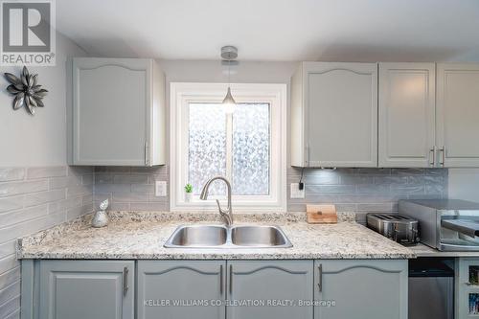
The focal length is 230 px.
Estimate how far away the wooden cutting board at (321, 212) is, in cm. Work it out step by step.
Endpoints: (306, 214), (337, 214)
Actual size ≈ 25.8 cm
Size in the image = 337 − 306 = 31 px
Depth = focal length × actual size / size in the image = 230 × 25.8 / 31 = 191.4 cm
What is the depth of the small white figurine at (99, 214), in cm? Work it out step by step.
Endpoints: (103, 200), (101, 227)
Actual size ≈ 20.8 cm
Size in the image = √((103 − 101)² + (227 − 200)²) = 27 px
Depth = focal length × actual size / size in the image = 230 × 20.8 / 27 = 177.2 cm
